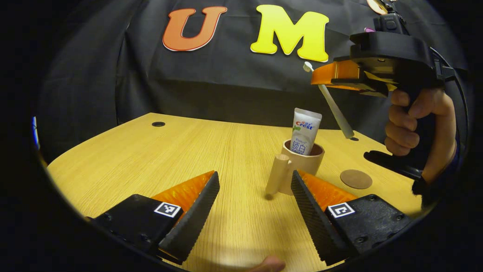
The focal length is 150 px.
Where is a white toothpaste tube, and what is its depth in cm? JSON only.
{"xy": [306, 118], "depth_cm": 18.6}
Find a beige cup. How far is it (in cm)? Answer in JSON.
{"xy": [306, 162], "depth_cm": 19.1}
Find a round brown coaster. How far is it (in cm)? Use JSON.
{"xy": [355, 179], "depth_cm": 25.2}
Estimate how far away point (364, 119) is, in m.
0.612
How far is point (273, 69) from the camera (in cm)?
53.4
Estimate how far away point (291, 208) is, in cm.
17.8
